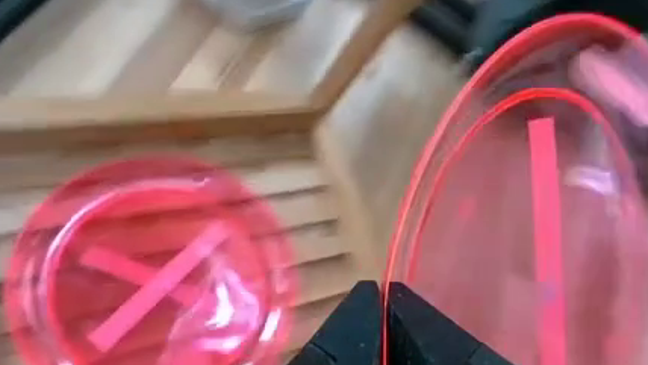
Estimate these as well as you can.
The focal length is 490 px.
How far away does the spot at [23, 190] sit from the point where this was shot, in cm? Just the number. 29.4
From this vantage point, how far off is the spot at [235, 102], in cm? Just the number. 35.0
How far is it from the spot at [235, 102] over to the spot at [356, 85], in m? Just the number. 0.134
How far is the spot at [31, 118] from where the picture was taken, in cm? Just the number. 28.8
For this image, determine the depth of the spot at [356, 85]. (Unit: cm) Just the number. 44.4
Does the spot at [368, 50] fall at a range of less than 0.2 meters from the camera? no
